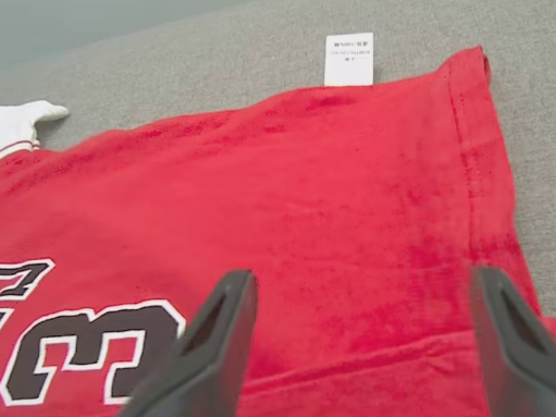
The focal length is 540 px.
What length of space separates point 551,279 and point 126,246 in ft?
0.61

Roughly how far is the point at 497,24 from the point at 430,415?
235mm

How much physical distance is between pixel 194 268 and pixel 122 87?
201mm

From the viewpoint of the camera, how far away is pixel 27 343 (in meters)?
0.25

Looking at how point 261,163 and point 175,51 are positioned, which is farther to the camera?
point 175,51

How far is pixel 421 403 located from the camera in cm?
16.7

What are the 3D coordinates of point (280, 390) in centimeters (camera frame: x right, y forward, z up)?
(0.1, 18.5, -6.4)

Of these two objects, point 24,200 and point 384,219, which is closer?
point 384,219

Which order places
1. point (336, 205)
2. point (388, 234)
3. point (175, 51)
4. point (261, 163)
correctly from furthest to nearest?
point (175, 51), point (261, 163), point (336, 205), point (388, 234)

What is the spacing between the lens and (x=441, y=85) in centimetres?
25.5

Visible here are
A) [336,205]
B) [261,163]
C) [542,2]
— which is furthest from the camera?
[542,2]

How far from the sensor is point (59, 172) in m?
0.32

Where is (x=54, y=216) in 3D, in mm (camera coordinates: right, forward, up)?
(-115, 293, -4)

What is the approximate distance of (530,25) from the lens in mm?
292

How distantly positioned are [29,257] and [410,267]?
192 mm

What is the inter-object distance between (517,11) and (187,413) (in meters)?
0.31

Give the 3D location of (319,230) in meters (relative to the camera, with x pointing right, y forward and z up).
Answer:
(0.018, 0.232, -0.009)

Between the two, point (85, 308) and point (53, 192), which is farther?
point (53, 192)

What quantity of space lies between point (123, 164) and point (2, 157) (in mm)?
88

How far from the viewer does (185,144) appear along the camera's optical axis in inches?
11.93

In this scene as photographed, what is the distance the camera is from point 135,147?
0.31 meters

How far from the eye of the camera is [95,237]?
272 millimetres

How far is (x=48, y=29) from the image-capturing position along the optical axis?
0.82m
